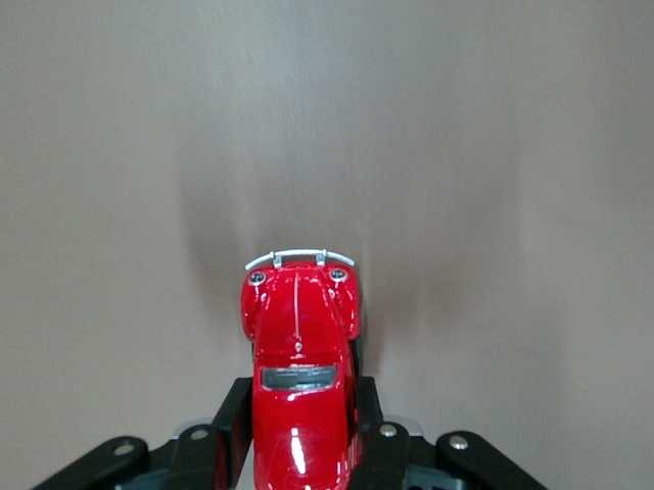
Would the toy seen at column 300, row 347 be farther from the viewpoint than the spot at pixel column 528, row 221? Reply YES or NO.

NO

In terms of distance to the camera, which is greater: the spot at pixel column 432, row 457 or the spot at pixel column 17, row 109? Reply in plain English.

That would be the spot at pixel column 17, row 109.

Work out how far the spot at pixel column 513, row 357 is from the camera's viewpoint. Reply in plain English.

Maybe 16.2 centimeters.

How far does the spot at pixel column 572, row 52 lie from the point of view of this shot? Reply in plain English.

Its depth is about 15.0 centimeters.

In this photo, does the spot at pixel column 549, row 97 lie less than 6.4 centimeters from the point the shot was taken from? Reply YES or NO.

NO

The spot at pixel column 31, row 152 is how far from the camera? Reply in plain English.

That's 16.1 centimeters.

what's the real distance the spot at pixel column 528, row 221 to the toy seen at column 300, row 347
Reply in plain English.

Around 10.2 centimeters, point to point.

